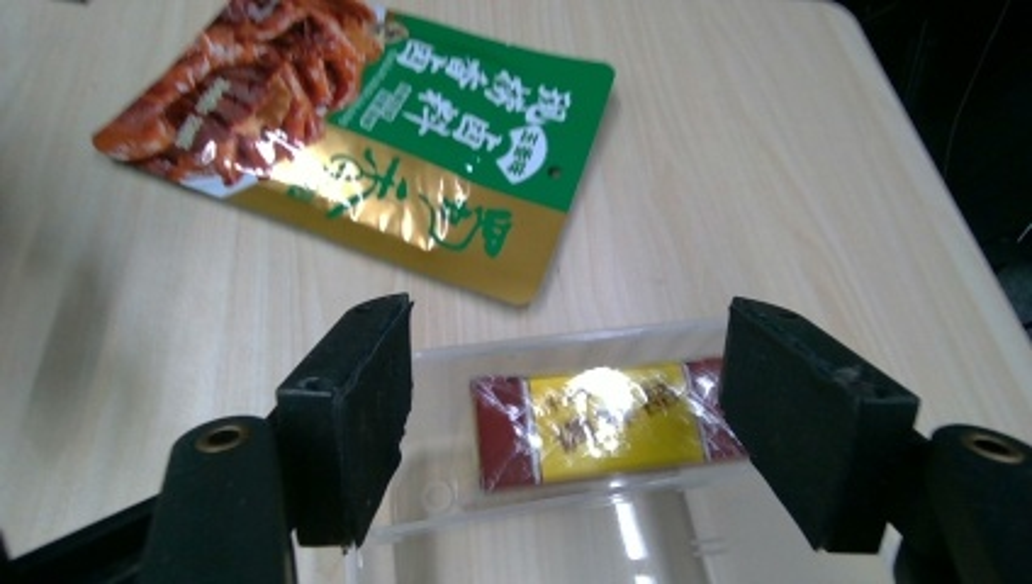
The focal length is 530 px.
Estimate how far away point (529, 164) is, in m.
0.281
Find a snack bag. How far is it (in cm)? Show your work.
Pixel: (393, 130)
Endpoints: (185, 54), (576, 190)
Size in the image = sqrt((576 - 185)^2 + (190 - 54)^2) = 414 px
Actual size ≈ 22.5 cm
Distance from the camera = focal length * actual size / size in the image = 530 * 22.5 / 414 = 28.8 cm
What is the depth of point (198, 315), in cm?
23.3
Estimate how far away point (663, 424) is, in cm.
10.9
